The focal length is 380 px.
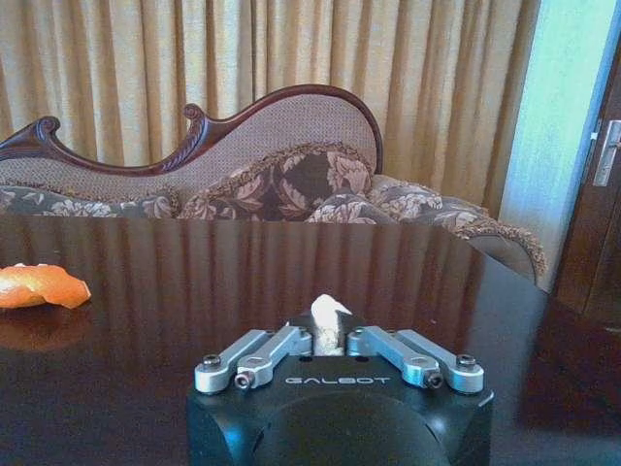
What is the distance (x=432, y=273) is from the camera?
364 mm

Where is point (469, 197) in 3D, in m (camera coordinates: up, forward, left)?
(0.238, 2.364, -1.015)

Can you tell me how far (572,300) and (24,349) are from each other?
1835mm

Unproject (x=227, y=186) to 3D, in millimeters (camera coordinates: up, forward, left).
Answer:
(176, 1376, 285)

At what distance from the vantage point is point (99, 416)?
0.171 metres

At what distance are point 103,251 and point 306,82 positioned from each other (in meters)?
1.929

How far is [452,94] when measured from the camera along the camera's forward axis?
2134 mm

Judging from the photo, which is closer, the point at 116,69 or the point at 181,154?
the point at 181,154

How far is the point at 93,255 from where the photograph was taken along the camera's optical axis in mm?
348

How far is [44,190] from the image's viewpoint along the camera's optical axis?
1.343m

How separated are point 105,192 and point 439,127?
176.1 cm

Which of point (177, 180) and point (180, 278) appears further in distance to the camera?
point (177, 180)

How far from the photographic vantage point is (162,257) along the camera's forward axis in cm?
35.5

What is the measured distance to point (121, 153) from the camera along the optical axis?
2.061m

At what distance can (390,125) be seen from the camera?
218.4cm

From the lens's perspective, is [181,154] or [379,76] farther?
[379,76]

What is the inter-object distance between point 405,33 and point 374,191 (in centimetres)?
119.2
